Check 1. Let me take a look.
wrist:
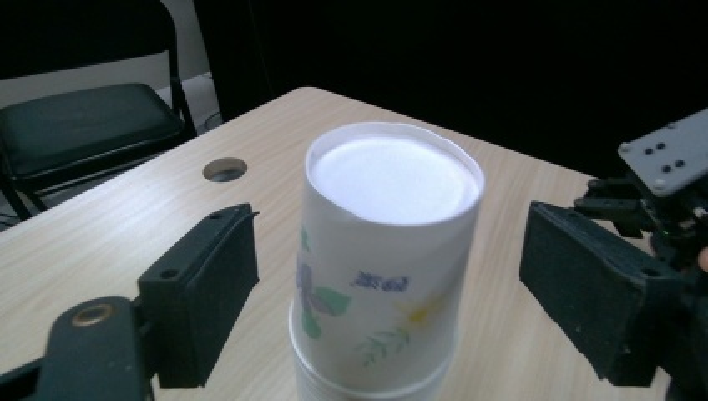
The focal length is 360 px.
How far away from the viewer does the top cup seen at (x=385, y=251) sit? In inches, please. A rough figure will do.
4
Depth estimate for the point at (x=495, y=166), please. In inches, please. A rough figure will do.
18
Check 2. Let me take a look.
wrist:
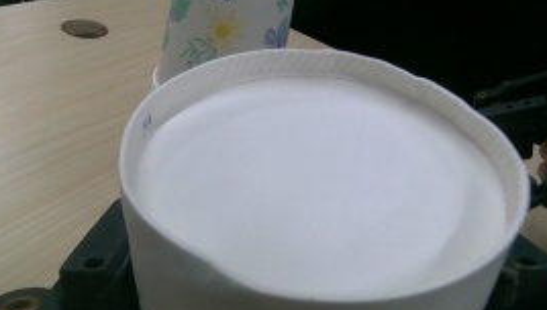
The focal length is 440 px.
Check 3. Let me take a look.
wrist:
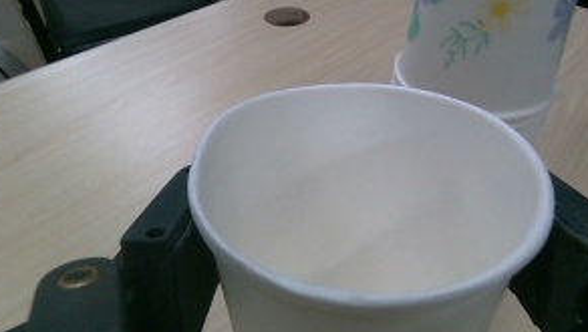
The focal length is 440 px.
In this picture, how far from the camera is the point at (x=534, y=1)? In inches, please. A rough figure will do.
6
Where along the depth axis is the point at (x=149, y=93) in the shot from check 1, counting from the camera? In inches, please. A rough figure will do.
43
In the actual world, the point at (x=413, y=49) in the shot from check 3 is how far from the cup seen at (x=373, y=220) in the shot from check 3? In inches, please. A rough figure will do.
4
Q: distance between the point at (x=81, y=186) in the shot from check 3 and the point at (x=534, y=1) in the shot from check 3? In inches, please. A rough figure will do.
11
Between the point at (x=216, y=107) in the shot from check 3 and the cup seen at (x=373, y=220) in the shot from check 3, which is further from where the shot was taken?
point at (x=216, y=107) in the shot from check 3
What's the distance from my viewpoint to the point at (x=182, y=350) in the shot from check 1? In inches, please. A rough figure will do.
3
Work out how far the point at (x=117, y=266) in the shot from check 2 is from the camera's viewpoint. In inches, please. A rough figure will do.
3
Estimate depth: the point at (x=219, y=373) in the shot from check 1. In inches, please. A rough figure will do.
10
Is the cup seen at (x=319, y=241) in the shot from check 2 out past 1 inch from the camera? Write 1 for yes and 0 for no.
1
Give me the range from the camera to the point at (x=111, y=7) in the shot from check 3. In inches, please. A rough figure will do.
42
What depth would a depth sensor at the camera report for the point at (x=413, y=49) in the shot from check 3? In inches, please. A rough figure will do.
7
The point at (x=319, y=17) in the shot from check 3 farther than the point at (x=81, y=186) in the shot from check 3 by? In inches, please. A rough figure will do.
7
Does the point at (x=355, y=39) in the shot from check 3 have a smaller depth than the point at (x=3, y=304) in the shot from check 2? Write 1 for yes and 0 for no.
0
